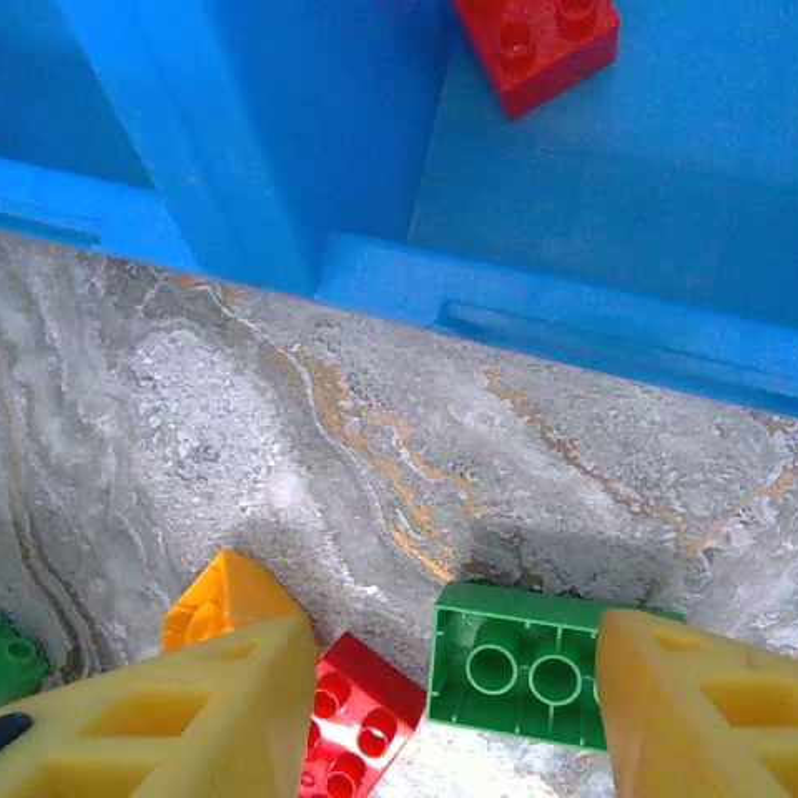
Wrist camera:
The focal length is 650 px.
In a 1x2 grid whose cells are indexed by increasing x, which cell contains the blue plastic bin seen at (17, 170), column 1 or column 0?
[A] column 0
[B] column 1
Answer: A
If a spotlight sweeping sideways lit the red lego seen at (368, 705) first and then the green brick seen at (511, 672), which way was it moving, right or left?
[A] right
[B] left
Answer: A
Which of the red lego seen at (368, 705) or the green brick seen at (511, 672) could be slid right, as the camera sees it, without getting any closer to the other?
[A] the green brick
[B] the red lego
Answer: A
